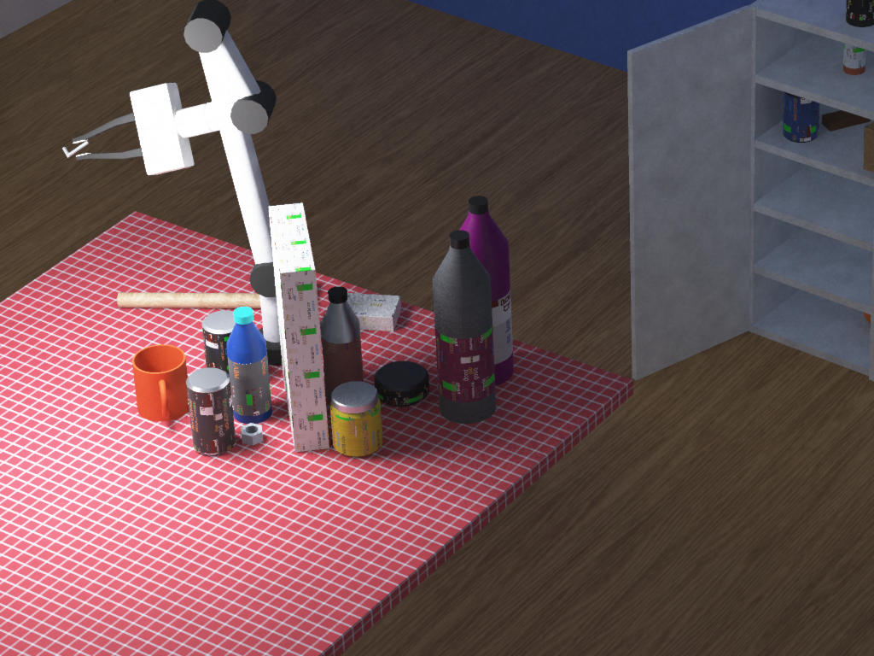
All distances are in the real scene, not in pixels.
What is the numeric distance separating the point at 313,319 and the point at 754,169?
2029mm

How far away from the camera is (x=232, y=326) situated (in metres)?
4.833

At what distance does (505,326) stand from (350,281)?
2102mm

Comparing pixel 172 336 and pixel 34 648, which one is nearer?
pixel 34 648

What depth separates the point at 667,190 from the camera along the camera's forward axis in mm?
6337

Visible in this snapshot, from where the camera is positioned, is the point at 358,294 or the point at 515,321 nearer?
the point at 358,294

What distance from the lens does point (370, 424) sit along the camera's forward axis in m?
4.704

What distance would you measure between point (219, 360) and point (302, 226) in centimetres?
29.3

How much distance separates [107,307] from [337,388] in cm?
57.7

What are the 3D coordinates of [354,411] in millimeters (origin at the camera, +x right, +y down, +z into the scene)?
(-124, 125, 4685)

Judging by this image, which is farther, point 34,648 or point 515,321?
point 515,321

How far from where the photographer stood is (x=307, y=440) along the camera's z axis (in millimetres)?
4742

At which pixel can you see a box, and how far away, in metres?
(299,326), 4.632 metres

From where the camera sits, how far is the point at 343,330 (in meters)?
4.785

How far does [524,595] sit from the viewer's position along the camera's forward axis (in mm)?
5926

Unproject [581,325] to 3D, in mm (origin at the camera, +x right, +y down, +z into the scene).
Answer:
(311, -6, 6722)

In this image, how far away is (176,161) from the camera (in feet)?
15.637

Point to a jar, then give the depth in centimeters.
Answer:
(356, 418), 468.9 centimeters

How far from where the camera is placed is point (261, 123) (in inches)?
185.79
